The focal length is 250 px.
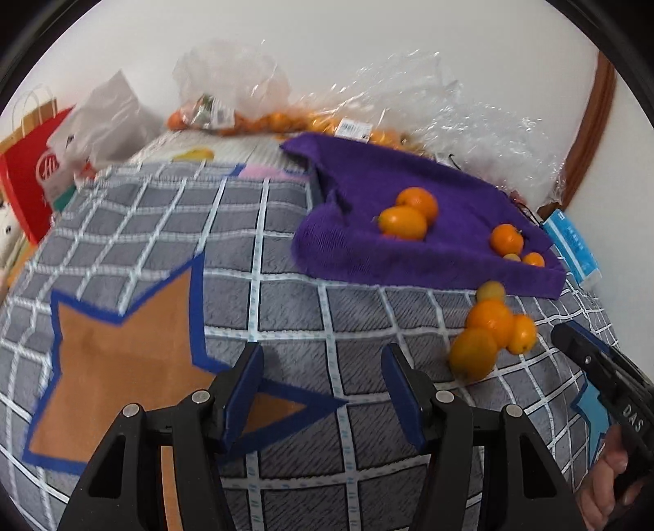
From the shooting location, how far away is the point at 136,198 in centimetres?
18.0

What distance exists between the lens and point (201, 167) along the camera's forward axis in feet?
0.758

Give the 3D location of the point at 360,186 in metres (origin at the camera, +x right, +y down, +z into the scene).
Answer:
(0.041, -0.106, 0.258)

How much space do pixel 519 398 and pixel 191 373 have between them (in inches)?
8.33

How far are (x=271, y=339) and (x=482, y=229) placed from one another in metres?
0.291

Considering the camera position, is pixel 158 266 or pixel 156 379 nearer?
pixel 156 379

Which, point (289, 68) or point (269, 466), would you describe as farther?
point (289, 68)

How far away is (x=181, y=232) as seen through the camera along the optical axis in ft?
0.545

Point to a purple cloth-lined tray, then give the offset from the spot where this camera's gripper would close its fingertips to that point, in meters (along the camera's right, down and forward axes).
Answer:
(409,262), offset (0.057, -0.049, 0.029)

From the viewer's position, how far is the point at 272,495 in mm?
76

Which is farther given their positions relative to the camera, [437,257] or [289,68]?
[289,68]

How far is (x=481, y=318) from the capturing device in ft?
0.479

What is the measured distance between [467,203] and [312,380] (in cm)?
33.0

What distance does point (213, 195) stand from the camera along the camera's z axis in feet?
0.664

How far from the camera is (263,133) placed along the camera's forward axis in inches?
13.21

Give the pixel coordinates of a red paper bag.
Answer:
(29, 172)

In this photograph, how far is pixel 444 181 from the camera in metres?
0.322

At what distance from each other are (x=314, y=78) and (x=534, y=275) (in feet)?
1.498

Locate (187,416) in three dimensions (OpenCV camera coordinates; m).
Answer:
(-0.042, 0.041, 0.062)
